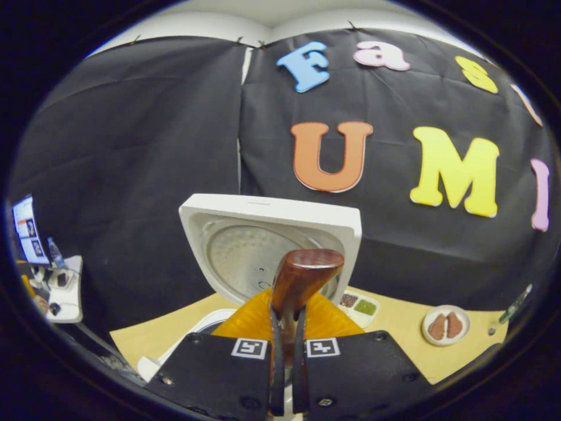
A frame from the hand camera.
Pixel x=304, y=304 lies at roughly 100 millimeters from the camera.
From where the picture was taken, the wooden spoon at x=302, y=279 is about 83 millimeters away.
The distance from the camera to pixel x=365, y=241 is 627 millimeters.
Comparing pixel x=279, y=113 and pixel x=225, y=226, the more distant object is pixel x=279, y=113.
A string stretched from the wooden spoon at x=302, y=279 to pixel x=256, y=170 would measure 753 millimeters.
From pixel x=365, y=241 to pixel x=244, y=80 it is 982 millimeters.
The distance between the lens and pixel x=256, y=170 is 790 millimeters.
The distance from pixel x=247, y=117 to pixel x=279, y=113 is 145 millimeters.
